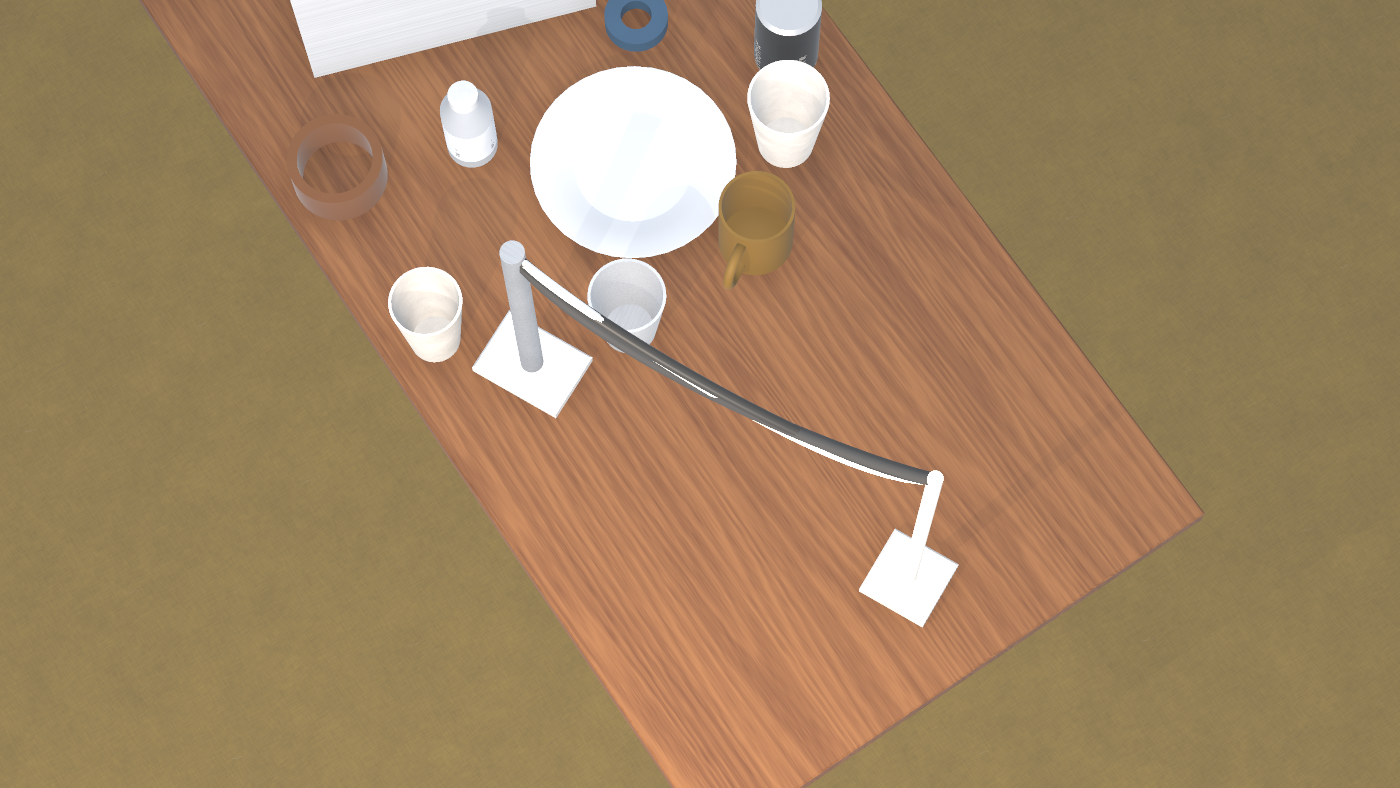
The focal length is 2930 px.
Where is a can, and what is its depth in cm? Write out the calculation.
Location: (787, 31)
Edge pixels: (755, 35), (819, 35)
Apparent size = 819 - 755 = 64 px
Physical size ≈ 6.4 cm
Depth = focal length · physical size / apparent size = 2930 · 6.4 / 64 = 293.0 cm
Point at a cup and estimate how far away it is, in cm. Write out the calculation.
Location: (428, 312)
Edge pixels: (425, 267), (425, 359)
Apparent size = 359 - 267 = 92 px
Physical size ≈ 9.2 cm
Depth = focal length · physical size / apparent size = 2930 · 9.2 / 92 = 293.0 cm
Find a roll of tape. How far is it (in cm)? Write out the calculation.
Location: (324, 136)
Edge pixels: (321, 117), (354, 217)
Apparent size = √((354 - 321)² + (217 - 117)²) = 105 px
Physical size ≈ 10.6 cm
Depth = focal length · physical size / apparent size = 2930 · 10.6 / 105 = 295.8 cm
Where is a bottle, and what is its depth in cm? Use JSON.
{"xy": [468, 125], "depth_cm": 289.5}
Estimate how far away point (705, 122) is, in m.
2.986
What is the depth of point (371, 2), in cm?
289.2
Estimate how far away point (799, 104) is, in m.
2.966
